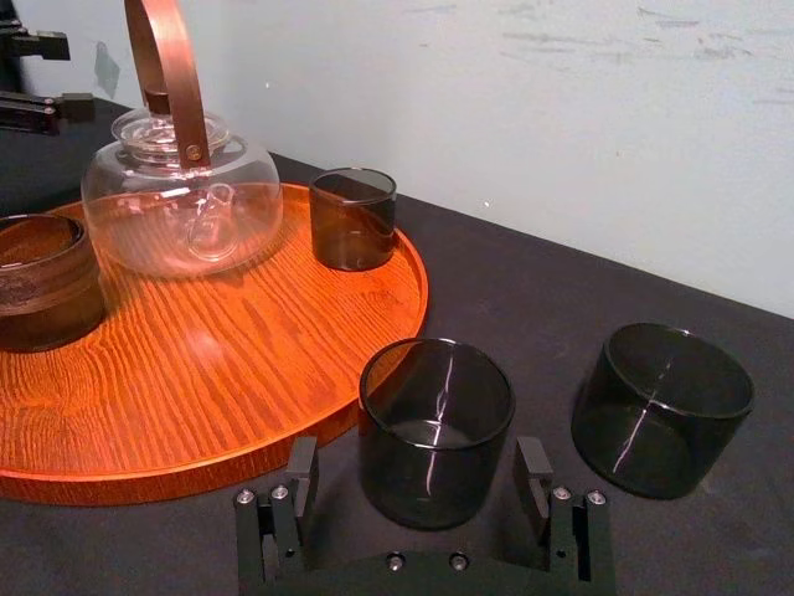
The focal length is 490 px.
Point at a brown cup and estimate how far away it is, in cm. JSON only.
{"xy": [51, 292], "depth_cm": 26.9}
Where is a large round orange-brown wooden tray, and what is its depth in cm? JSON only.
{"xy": [186, 397], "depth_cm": 26.3}
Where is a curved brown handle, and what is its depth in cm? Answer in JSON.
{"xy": [158, 31], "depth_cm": 27.5}
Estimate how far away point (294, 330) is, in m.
0.316
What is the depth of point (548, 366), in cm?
30.5
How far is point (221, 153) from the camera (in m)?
0.342
